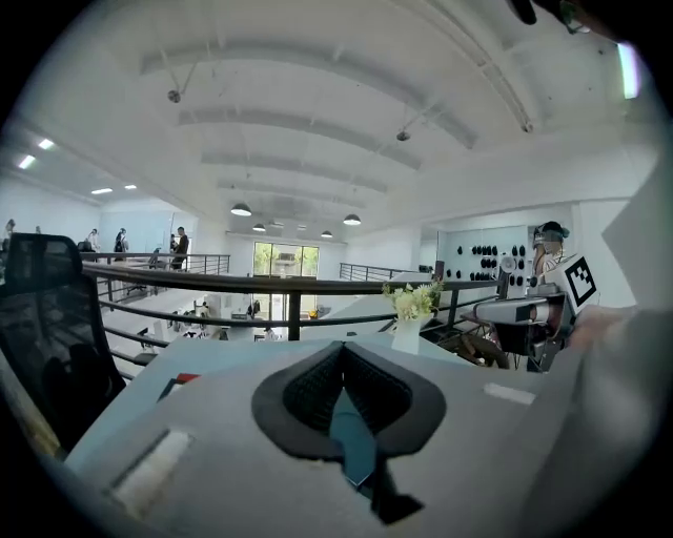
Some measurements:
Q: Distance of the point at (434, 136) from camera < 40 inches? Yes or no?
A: No.
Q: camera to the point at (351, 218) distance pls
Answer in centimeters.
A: 445.2 centimeters.
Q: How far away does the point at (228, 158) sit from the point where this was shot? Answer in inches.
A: 123.6 inches.
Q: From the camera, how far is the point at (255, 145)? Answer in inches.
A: 116.3 inches.
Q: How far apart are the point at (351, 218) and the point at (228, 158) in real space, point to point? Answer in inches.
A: 147.0 inches.
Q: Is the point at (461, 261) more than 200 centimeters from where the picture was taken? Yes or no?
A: Yes.
